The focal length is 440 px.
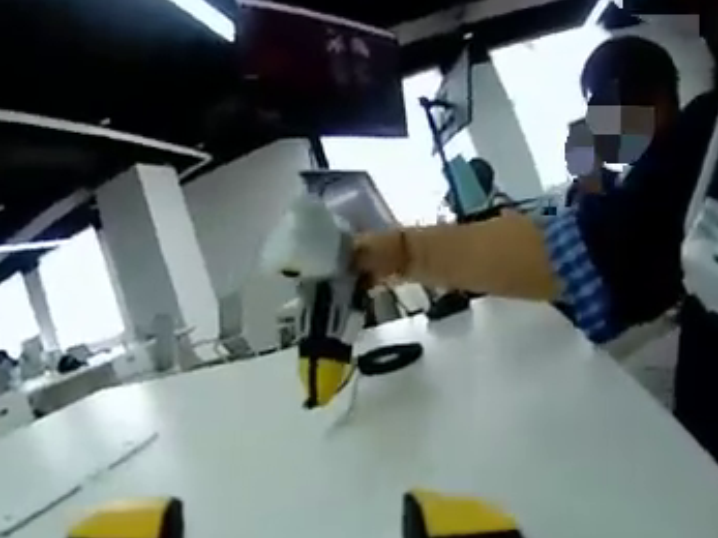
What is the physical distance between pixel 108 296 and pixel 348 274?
226.44 inches

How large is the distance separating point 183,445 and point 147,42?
10.085 ft

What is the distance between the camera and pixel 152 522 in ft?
0.259

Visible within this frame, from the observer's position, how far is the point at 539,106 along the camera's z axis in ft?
14.229

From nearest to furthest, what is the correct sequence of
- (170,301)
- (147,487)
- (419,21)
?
(147,487) → (419,21) → (170,301)

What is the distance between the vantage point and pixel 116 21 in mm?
2182

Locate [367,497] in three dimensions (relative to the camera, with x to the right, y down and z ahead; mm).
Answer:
(11, 157, 274)

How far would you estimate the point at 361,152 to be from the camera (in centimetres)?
463.5

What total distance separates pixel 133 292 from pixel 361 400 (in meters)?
4.600

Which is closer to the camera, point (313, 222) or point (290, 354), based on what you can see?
point (313, 222)

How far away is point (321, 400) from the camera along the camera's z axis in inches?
16.56

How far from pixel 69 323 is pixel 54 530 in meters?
6.384

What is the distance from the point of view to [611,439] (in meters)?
0.237

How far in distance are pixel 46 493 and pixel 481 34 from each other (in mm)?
5136

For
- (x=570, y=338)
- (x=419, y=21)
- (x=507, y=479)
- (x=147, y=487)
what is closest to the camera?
(x=507, y=479)

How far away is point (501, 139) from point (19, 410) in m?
4.938

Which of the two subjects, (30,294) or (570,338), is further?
(30,294)

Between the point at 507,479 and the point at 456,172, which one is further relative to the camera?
the point at 456,172

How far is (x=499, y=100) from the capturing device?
4446mm

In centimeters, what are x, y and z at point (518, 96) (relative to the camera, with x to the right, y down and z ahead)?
(183.3, -191.0, 438.3)

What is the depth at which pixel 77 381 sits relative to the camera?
245.1 centimetres

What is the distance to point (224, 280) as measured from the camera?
17.300 ft

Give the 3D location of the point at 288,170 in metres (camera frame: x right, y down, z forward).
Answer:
(-0.805, -1.164, 5.010)
